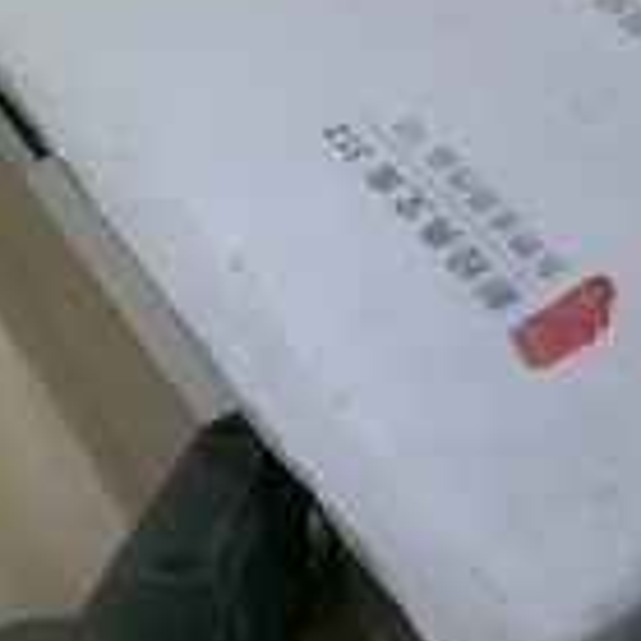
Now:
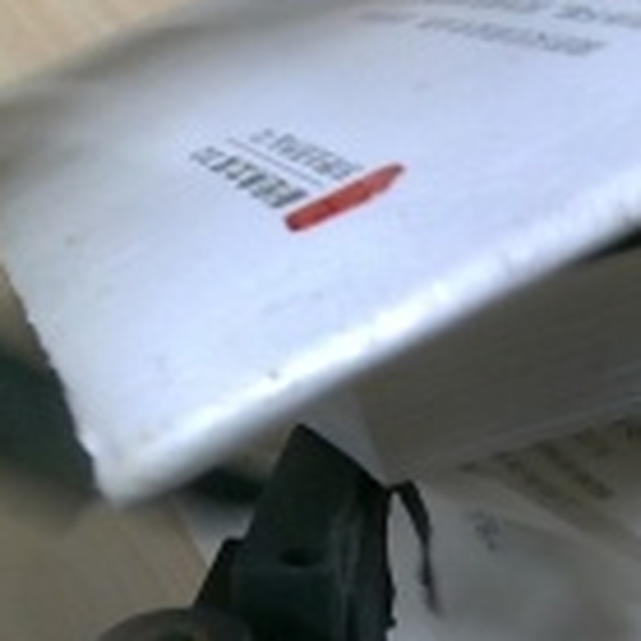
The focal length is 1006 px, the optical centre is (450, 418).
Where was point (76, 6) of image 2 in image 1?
out of view
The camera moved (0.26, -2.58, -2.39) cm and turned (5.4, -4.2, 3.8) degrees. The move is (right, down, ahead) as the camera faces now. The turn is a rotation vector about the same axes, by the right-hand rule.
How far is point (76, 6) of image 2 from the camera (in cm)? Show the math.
Same point in image 1: out of view, so can't triangulate
Depth ≈ 25.1 cm
